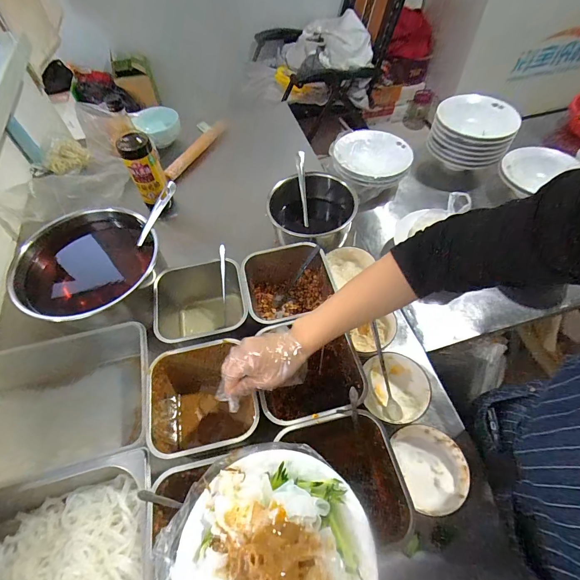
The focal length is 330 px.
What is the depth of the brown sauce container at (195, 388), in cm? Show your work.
Edge pixels: (205, 343), (205, 451)
Actual size ≈ 17.5 cm
Apparent size = 451 - 343 = 108 px
Distance from the camera = focal length × actual size / apparent size = 330 × 17.5 / 108 = 53.5 cm
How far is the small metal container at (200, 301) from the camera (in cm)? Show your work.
Edge pixels: (153, 314), (244, 295)
Actual size ≈ 17.8 cm
Apparent size = √((244 - 153)² + (314 - 295)²) = 93 px
Distance from the camera = focal length × actual size / apparent size = 330 × 17.8 / 93 = 63.2 cm
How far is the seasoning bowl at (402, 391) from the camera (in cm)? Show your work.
Edge pixels: (395, 352), (395, 424)
Actual size ≈ 12.1 cm
Apparent size = 424 - 352 = 72 px
Distance from the camera = focal length × actual size / apparent size = 330 × 12.1 / 72 = 55.5 cm
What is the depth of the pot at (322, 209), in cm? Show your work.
Edge pixels: (266, 209), (357, 209)
Actual size ≈ 20.7 cm
Apparent size = 357 - 266 = 91 px
Distance from the camera = focal length × actual size / apparent size = 330 × 20.7 / 91 = 75.1 cm
